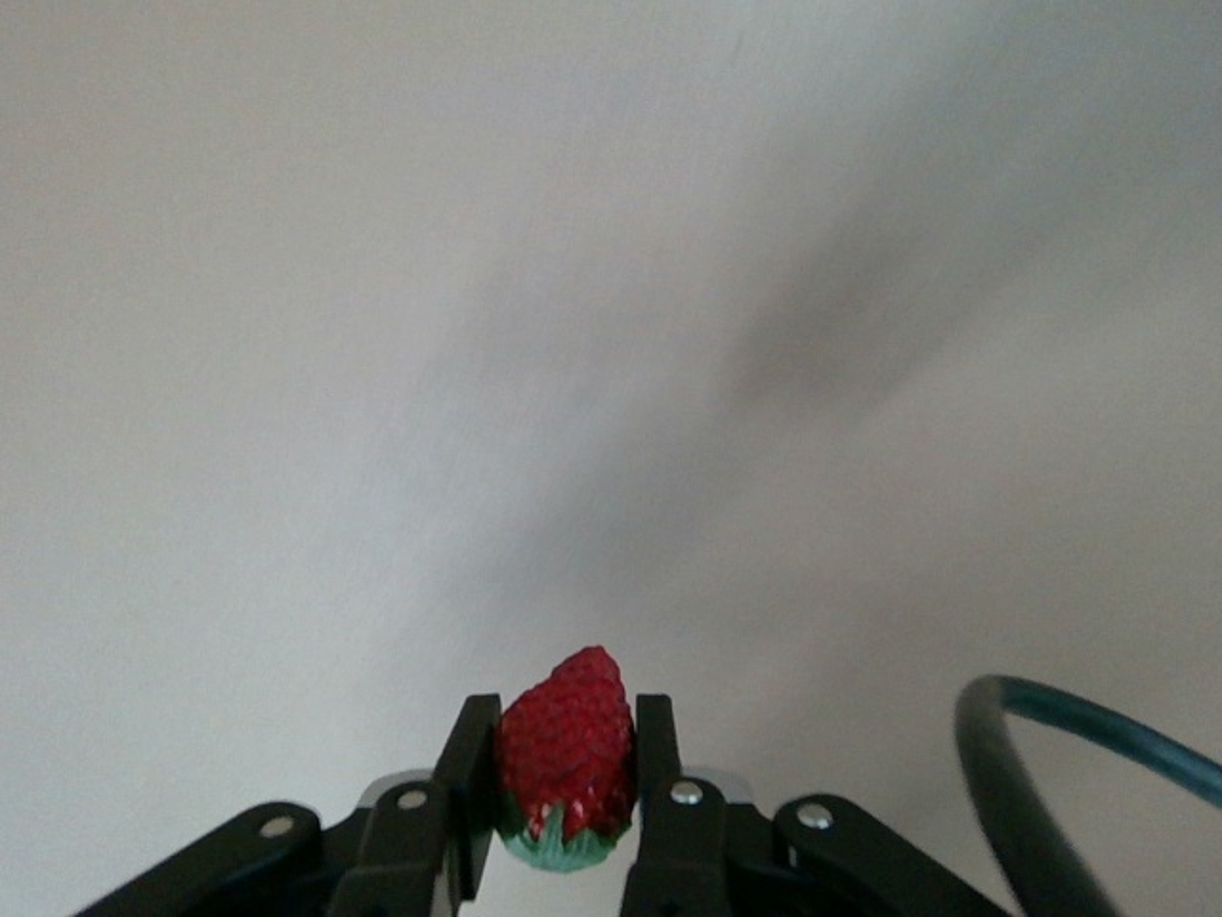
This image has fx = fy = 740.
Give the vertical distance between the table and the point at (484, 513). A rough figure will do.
0 cm
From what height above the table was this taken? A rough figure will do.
23 cm
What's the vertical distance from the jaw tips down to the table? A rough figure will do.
11 cm
